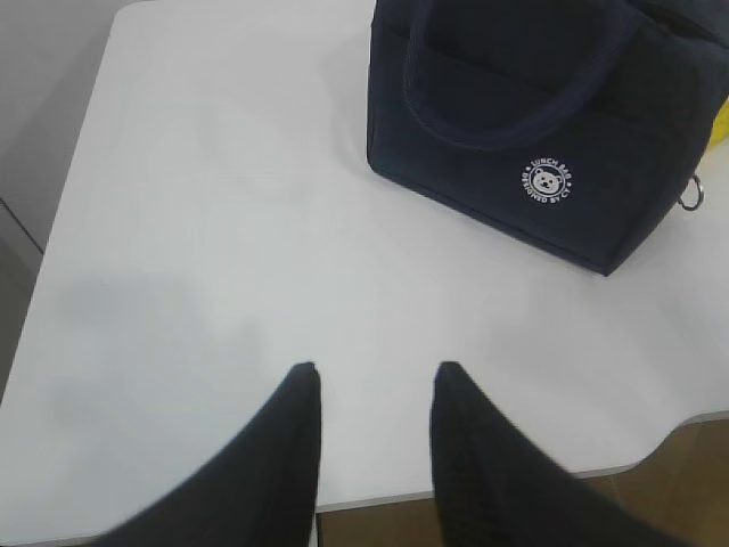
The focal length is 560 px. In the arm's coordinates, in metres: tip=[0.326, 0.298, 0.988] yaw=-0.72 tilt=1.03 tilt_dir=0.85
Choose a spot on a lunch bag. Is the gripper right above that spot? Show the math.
Lunch bag: pixel (537, 124)
Where the gripper would land: below the image
Offset right in the image ≈ 0.102 m
Offset up in the image ≈ 0.232 m
Image right, in the arm's axes = (cos(yaw), sin(yaw)) = (cos(-0.72), sin(-0.72)) = (0.752, -0.659)
Image up, in the arm's axes = (-sin(yaw), cos(yaw)) = (0.659, 0.752)
Move = offset right × image right + offset up × image up = 0.102 × (0.752, -0.659) + 0.232 × (0.659, 0.752) = (0.230, 0.107) m
Goal = tip + move = (0.326, 0.298) + (0.230, 0.107) = (0.556, 0.405) m
Length of the move = √(0.230² + 0.107²) = 0.254 m
Lined up (within 0.02 m)? 0.254 ≥ 0.02, so no
